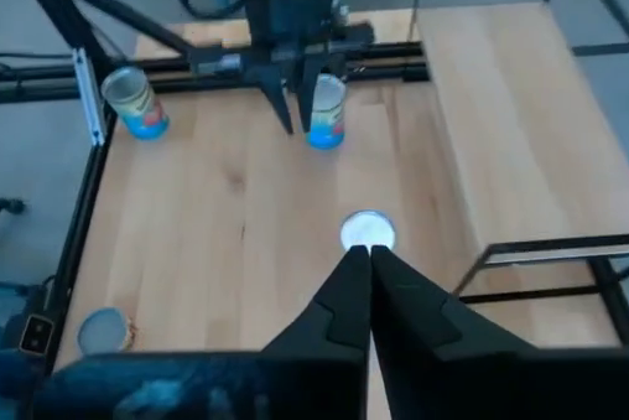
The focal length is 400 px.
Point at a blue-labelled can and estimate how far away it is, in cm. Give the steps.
Location: (128, 93)
Opposite edges: (116, 71), (152, 137)
Span in pixels = √((152 - 116)² + (137 - 71)²) = 75 px
Actual span ≈ 11.4 cm
Depth = focal length × actual span / span in pixels = 400 × 11.4 / 75 = 60.8 cm
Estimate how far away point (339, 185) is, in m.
0.63
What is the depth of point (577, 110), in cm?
49.8
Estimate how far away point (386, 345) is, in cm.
9.0
